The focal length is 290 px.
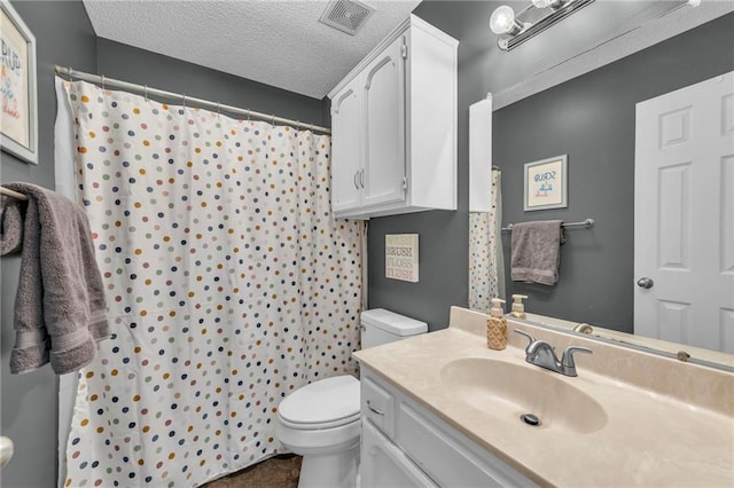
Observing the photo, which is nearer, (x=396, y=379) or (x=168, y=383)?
(x=396, y=379)

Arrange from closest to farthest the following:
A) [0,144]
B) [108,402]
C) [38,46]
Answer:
[0,144] → [38,46] → [108,402]

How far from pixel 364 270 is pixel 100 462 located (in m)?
1.63

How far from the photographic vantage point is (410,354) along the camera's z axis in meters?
1.02

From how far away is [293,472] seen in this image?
161cm

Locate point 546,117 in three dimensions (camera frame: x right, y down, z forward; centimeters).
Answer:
(64, -45, 101)

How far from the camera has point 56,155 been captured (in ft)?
3.85

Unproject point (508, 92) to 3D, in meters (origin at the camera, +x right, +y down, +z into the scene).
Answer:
(0.55, -0.59, 1.12)

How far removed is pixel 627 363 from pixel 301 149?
1809 millimetres

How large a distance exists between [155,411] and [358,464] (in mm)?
1031

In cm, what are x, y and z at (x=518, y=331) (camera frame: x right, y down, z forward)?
(51, 29, 96)

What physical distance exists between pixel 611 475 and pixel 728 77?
0.90m

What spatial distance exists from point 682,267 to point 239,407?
78.0 inches

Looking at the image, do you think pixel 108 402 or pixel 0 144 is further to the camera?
pixel 108 402

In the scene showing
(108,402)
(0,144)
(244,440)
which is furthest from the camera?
(244,440)

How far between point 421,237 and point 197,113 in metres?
1.36

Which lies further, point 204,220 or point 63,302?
point 204,220

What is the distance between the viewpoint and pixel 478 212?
4.04 feet

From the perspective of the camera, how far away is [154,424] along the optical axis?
1.40m

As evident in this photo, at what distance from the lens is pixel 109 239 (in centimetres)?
133

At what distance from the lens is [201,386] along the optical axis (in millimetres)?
1533

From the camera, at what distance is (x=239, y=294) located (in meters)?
1.62

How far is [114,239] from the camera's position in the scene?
1.34 metres
